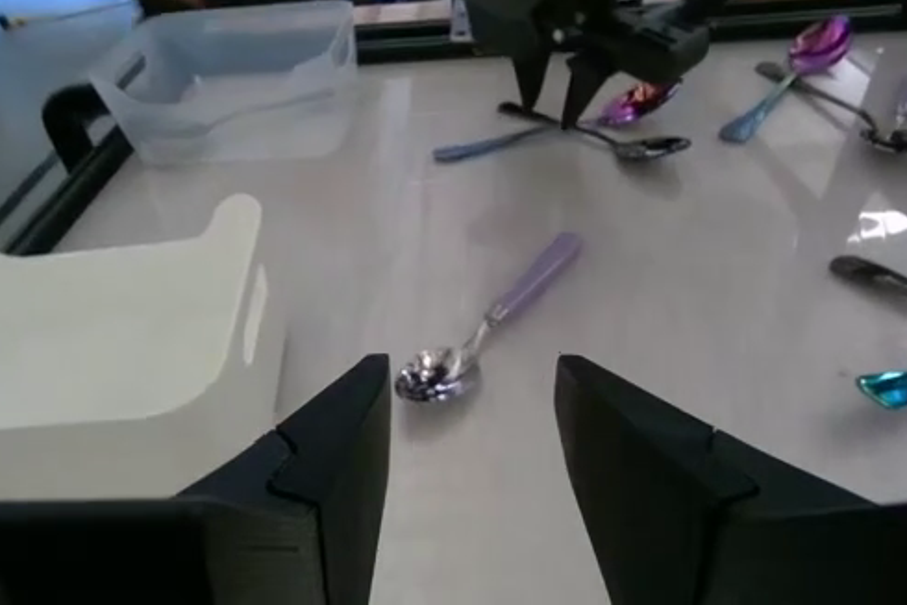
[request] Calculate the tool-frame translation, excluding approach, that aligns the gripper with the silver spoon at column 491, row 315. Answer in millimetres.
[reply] Shift 30 mm to the right and 79 mm down.
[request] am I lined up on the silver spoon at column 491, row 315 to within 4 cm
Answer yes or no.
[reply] No.
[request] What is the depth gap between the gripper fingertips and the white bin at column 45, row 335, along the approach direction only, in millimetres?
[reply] Roughly 221 mm ahead of the tips.
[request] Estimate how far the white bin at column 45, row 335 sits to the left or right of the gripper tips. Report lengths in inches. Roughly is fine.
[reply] 9 in to the left, more or less.
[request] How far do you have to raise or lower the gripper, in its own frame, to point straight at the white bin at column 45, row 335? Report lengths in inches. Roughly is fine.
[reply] In the gripper's frame, the vertical correction needed to align with the white bin at column 45, row 335 is 4 in down.
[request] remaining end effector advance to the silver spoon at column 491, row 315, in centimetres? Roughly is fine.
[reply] That'd be 21 cm.
